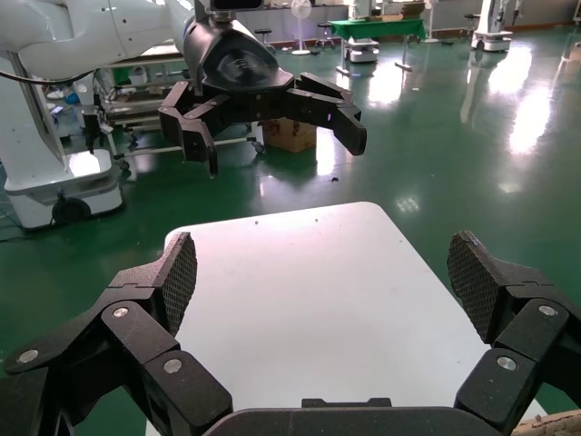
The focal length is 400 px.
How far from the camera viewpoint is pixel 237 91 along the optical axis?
12.60 inches

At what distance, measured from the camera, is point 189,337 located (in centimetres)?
65.1

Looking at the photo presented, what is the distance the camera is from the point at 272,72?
1.098 feet

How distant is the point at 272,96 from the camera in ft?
1.080

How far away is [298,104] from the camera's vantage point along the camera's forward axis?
0.331 m

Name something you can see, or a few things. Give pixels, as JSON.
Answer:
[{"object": "worktop", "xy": [316, 301]}]

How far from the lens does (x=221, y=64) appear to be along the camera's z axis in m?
0.334

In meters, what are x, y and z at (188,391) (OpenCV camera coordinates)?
(-0.020, 0.034, 0.077)

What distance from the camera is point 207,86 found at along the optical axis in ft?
1.072

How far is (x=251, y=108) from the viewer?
13.17 inches
